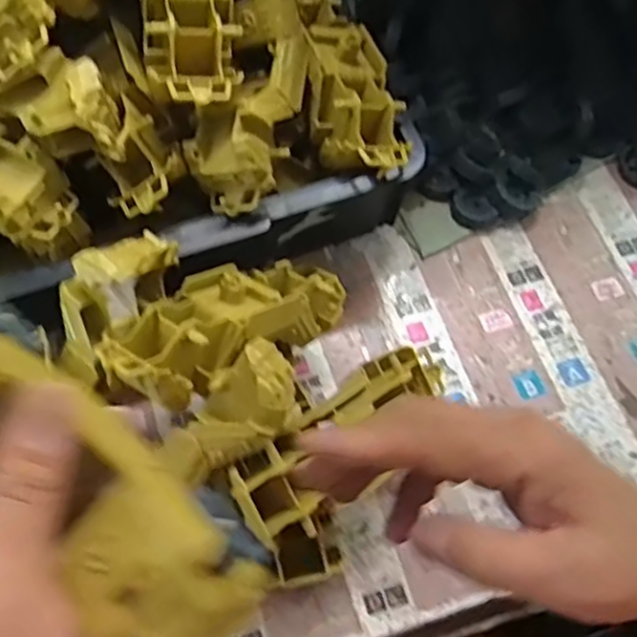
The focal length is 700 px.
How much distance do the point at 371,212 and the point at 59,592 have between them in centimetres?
39.2

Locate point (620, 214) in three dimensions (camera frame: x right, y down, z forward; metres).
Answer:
(0.240, -0.084, 0.577)

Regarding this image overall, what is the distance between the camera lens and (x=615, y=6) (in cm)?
58.9

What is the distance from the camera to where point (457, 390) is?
0.521 meters

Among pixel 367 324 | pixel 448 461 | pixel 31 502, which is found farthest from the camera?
pixel 367 324

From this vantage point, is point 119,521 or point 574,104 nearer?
point 119,521

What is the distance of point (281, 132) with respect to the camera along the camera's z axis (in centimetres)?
50.8

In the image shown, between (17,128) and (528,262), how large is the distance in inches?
15.15

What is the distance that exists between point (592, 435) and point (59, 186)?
396 mm

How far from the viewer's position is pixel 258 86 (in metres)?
0.471

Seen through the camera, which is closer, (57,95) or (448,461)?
(448,461)

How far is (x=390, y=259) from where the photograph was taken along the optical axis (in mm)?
560

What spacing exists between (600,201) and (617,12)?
0.157 meters

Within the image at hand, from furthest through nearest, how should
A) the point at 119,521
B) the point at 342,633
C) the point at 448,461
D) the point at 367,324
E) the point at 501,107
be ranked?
the point at 501,107, the point at 367,324, the point at 342,633, the point at 448,461, the point at 119,521

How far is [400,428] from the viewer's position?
0.293 meters

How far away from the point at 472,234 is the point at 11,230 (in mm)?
346

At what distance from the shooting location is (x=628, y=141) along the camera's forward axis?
1.943 ft

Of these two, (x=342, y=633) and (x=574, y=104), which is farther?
(x=574, y=104)

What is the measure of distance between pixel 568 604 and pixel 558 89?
43.7 cm

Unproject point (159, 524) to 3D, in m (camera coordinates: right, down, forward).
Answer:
(-0.053, 0.069, 0.230)

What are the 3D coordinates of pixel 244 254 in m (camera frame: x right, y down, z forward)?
(-0.057, -0.049, 0.531)

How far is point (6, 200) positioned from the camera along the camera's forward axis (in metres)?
0.388

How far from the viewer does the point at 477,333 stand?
1.761ft
